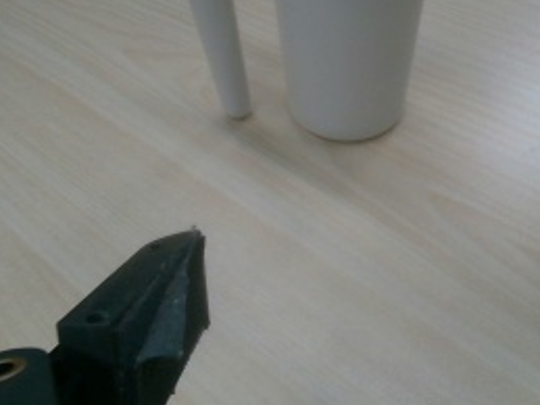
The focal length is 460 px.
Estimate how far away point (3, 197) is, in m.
0.241
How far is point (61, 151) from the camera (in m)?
0.261
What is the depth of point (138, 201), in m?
0.238
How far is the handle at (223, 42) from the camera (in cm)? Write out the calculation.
Physical size ≈ 1.8 cm
Opposite edges: (204, 47), (239, 39)
Size in pixels = sqrt((239 - 204)^2 + (47 - 39)^2) = 36 px
Depth = focal length * physical size / size in pixels = 460 * 1.8 / 36 = 23.0 cm
